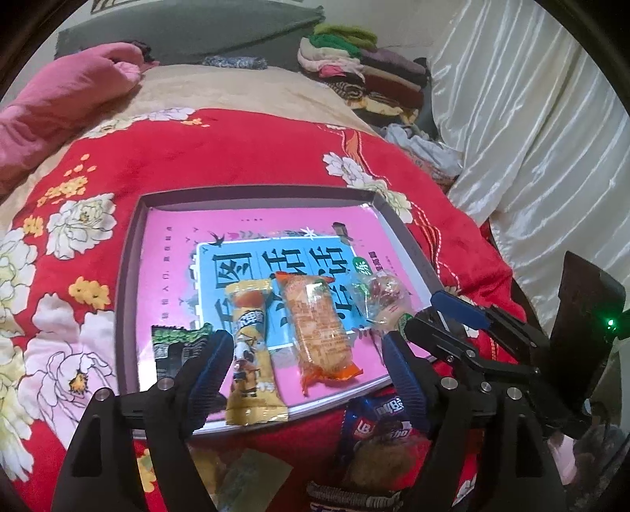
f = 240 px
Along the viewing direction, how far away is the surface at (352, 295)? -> 22.3 cm
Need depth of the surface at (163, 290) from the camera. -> 18.5 cm
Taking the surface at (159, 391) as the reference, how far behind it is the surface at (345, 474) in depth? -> 6.8 cm
